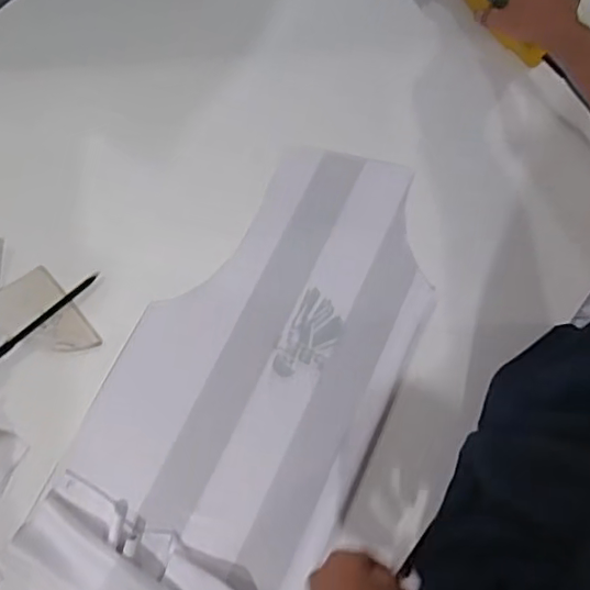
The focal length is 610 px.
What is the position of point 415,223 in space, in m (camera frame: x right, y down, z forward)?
(0.133, -0.080, 0.662)

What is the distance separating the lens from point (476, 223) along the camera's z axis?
67.4cm

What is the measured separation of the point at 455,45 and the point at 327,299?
359 millimetres

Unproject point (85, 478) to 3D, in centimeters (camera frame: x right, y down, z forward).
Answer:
(-20.4, 17.5, 64.0)

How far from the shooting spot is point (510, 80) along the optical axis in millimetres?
720

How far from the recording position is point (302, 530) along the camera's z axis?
63.3 centimetres

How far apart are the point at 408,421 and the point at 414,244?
0.185 m

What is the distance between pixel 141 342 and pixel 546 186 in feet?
1.582

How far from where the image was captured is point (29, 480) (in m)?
0.639

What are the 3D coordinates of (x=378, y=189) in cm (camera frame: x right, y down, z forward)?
(9.6, -12.2, 68.7)

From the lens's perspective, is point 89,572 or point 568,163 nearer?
point 89,572

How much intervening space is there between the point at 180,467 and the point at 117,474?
6.2cm

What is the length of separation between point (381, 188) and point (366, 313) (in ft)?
0.468

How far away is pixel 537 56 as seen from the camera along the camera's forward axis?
2.306 feet

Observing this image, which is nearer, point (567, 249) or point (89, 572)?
point (89, 572)

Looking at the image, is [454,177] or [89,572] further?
[454,177]

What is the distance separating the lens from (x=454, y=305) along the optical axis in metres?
0.671

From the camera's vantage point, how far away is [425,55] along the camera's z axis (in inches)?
29.19

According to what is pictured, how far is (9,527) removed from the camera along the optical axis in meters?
0.629

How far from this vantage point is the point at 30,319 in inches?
26.52

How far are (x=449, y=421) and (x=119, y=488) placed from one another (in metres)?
0.339
